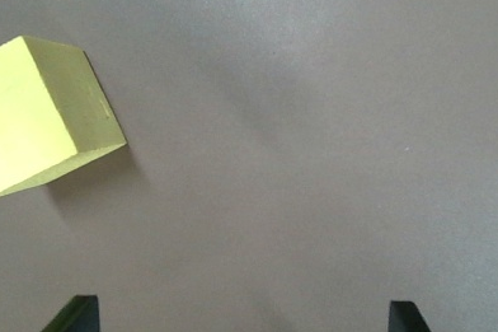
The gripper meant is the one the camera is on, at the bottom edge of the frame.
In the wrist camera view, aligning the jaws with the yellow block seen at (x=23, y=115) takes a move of 11 centimeters to the left and 7 centimeters up.
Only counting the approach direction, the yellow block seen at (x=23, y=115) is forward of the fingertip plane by 8 centimeters.
